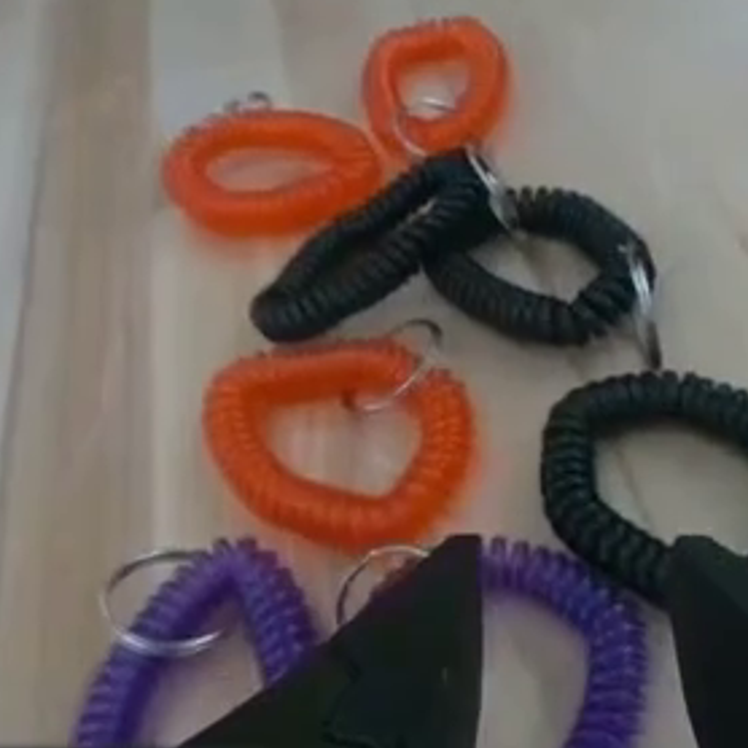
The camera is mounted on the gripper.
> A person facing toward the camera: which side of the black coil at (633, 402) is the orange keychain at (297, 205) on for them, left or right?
right
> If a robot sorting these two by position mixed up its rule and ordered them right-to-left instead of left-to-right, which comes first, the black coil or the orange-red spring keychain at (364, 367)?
the black coil
